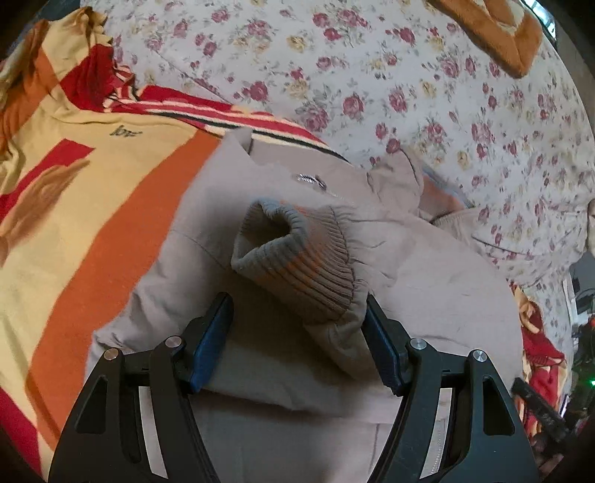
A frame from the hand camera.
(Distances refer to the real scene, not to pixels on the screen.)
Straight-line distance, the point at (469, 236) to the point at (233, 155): 29 centimeters.
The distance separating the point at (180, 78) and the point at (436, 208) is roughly 37 centimeters.
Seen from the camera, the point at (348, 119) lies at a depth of 23 centimeters.
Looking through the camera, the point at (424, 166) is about 24 centimeters away.
